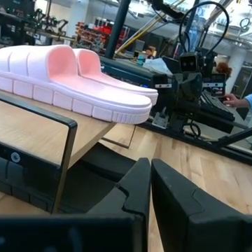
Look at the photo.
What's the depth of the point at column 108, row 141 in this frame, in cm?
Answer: 48.2 cm.
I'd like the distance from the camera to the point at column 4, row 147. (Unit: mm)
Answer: 178 mm.
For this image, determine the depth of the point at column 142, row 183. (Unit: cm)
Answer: 7.5 cm.
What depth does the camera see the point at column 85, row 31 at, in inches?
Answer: 120.9 in.
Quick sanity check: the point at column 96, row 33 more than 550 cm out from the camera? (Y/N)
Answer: N.
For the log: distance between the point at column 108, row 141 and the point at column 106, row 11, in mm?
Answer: 3229 mm.
